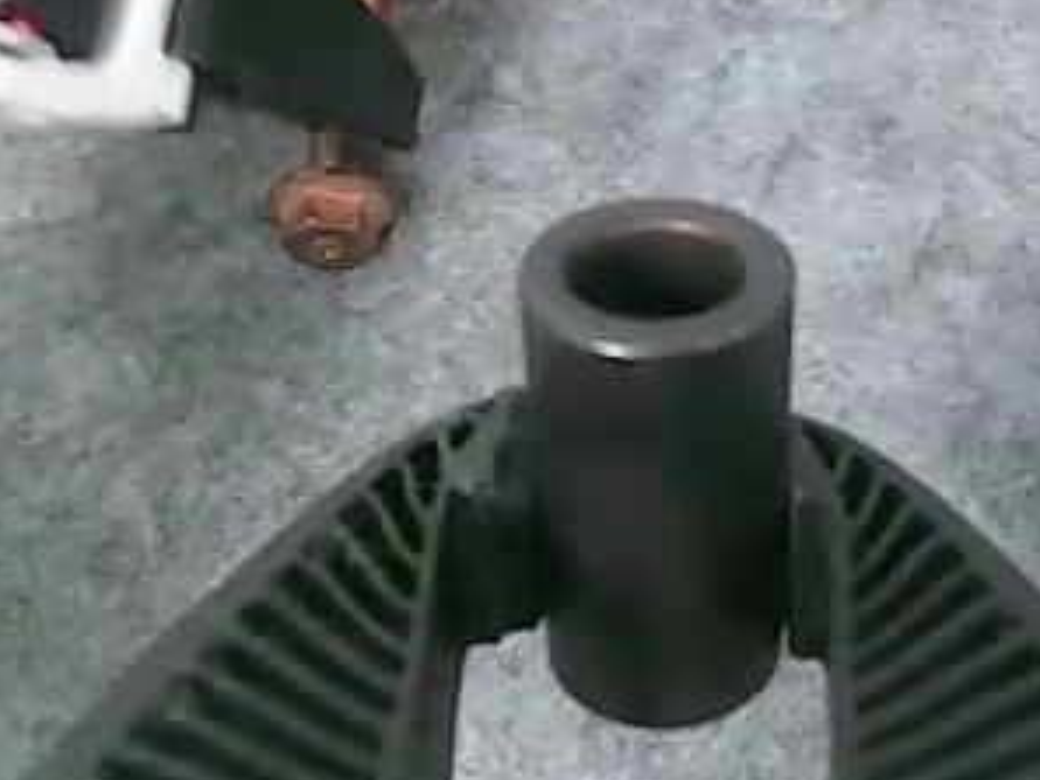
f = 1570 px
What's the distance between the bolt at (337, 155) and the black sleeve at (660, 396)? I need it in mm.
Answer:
165
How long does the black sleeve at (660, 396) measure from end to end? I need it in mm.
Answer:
43
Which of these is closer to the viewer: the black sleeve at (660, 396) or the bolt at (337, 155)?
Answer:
black sleeve
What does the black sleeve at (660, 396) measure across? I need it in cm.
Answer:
2.0
